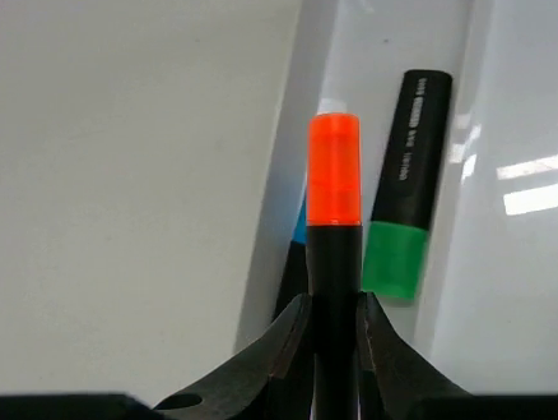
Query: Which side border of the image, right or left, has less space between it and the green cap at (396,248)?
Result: right
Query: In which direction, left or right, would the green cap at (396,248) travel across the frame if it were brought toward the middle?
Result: left
